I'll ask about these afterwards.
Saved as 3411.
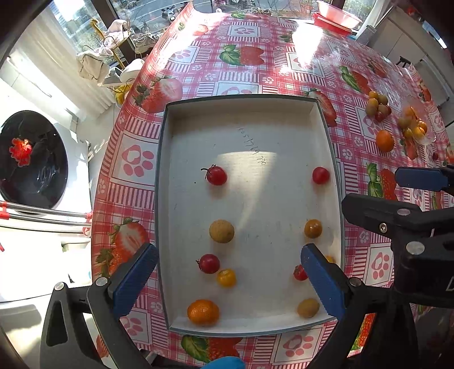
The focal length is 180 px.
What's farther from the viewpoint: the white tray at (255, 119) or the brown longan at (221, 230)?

the white tray

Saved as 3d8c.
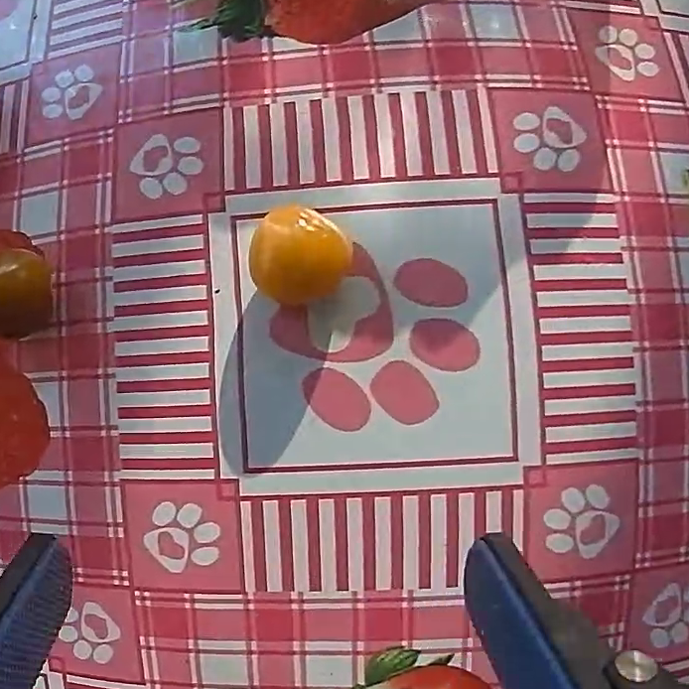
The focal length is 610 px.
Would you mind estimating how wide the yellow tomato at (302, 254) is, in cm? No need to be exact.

2 centimetres

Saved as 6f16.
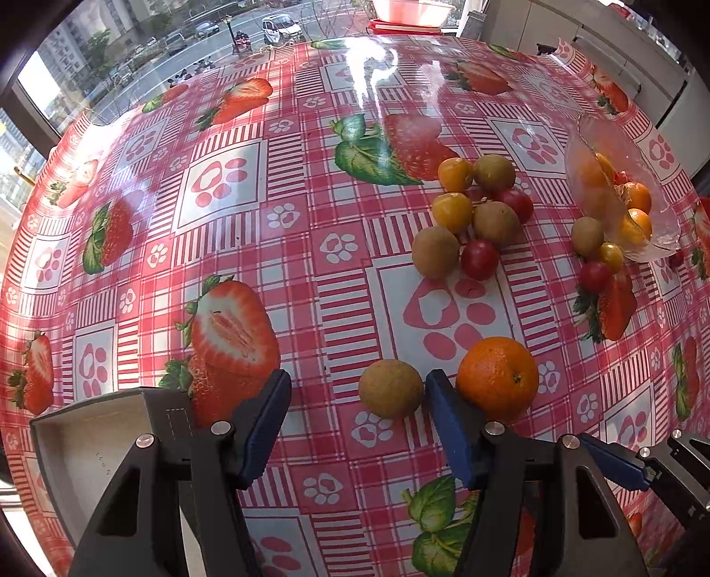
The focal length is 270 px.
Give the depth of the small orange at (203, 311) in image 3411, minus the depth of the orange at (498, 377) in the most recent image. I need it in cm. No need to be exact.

7 centimetres

